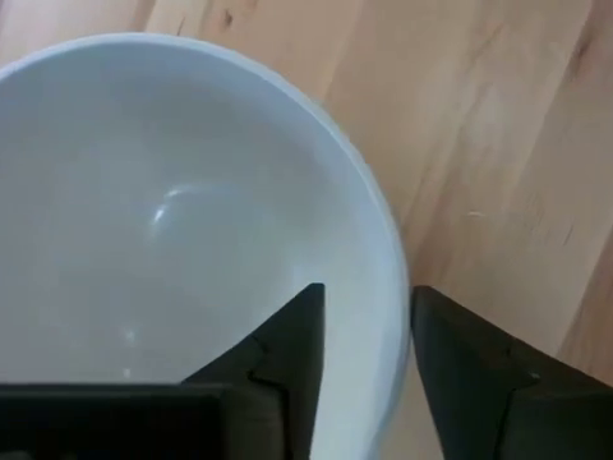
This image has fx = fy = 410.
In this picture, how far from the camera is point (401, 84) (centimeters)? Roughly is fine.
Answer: Looks like 18 cm.
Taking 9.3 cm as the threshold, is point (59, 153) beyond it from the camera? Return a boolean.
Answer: True
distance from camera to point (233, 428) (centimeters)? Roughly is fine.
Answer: Approximately 4 cm.
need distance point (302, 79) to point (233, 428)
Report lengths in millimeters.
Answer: About 167 mm apart.
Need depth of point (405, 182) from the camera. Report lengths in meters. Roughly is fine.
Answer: Approximately 0.18 m.
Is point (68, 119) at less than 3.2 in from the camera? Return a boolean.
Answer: False
